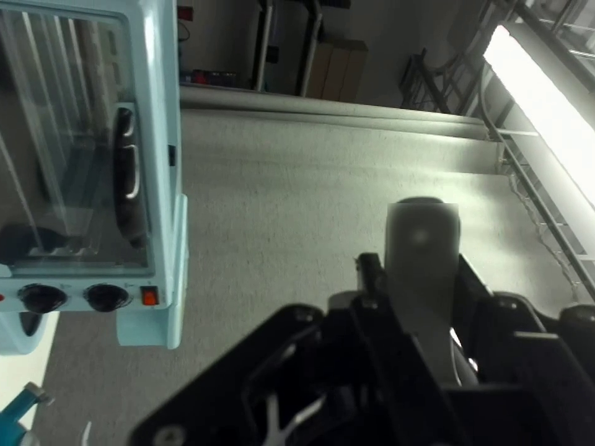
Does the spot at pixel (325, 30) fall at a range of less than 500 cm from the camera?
yes

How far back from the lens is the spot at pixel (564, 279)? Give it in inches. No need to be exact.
71 in

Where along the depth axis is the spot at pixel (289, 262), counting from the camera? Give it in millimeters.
1639 mm

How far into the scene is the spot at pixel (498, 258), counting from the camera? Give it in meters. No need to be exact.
1.82 m

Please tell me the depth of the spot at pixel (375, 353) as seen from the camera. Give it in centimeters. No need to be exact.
10 cm

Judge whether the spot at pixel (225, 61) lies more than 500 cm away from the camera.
no

